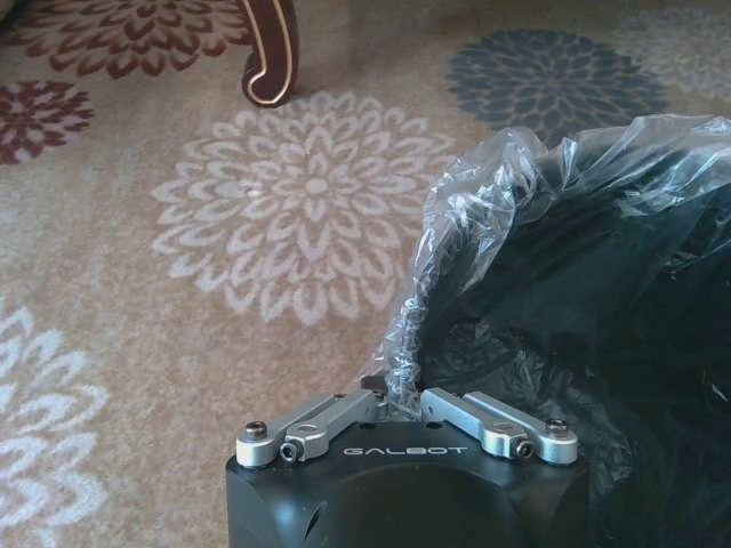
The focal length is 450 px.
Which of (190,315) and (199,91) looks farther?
(199,91)

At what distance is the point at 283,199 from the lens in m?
0.63

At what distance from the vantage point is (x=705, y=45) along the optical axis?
34.04 inches

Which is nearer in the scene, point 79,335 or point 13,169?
point 79,335

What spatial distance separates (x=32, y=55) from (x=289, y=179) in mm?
588

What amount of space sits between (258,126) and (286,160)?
0.10m

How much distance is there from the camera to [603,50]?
852 mm

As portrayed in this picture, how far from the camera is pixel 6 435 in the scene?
44.3cm

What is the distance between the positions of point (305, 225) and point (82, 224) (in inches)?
11.69

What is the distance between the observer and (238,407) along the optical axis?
463 mm

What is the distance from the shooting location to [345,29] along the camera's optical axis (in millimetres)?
883

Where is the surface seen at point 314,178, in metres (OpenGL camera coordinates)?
(-0.077, 0.147, -0.651)

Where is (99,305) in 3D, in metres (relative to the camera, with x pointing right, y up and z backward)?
(-0.316, -0.029, -0.528)

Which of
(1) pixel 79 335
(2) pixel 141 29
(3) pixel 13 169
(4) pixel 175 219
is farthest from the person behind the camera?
(2) pixel 141 29

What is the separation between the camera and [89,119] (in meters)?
0.72

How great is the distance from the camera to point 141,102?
746 millimetres

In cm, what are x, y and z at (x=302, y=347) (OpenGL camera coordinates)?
(-7.3, -7.5, -50.2)

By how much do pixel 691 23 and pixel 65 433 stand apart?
125.8 centimetres

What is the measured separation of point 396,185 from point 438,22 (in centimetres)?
47.4

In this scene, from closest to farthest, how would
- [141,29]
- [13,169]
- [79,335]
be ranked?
[79,335] < [13,169] < [141,29]

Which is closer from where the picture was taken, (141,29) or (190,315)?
(190,315)

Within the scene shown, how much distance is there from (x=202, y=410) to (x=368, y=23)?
79.9 centimetres

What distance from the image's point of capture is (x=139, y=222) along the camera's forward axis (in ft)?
1.97
